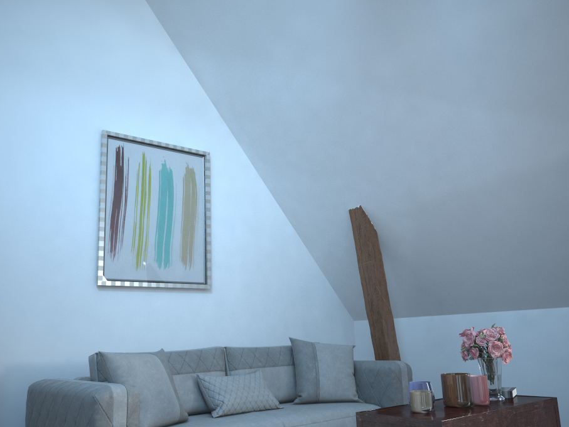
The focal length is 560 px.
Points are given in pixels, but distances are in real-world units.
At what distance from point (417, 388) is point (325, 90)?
98.1 inches

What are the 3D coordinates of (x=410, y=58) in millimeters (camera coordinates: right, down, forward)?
(829, -1020, 3689)

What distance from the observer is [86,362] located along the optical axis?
3.86 meters

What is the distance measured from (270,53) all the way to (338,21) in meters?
0.68

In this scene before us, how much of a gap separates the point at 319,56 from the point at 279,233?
1.80m

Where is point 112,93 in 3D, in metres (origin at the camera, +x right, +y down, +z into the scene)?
(-1.36, -0.95, 4.39)

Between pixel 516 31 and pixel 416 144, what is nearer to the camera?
pixel 516 31

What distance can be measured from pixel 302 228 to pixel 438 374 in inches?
69.7

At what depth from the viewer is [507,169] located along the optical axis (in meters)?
3.74

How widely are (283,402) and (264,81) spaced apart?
2.50 metres

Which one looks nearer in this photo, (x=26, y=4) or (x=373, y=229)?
(x=26, y=4)

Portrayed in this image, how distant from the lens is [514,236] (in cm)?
401

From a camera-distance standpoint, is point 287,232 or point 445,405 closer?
point 445,405

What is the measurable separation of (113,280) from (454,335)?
2851mm

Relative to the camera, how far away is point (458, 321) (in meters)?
4.76

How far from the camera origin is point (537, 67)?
327 centimetres

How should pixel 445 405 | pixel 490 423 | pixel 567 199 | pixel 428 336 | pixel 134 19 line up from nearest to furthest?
pixel 490 423 → pixel 445 405 → pixel 567 199 → pixel 134 19 → pixel 428 336

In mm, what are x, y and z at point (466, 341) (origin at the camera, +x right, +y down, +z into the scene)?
(864, 610, 2658)

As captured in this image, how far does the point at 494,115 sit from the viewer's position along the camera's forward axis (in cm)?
358

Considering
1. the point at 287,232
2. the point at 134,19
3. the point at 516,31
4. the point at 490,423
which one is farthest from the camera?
the point at 287,232

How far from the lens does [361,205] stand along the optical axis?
469 centimetres

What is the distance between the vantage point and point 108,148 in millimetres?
4243

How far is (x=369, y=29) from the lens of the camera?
373 centimetres
